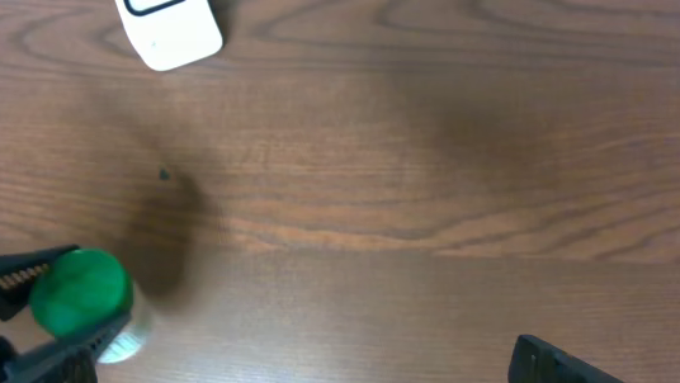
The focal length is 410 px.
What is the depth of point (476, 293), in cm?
38.0
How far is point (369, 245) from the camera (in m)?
0.40
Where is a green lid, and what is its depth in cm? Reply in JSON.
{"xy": [83, 291], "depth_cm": 29.6}
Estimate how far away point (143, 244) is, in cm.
43.4
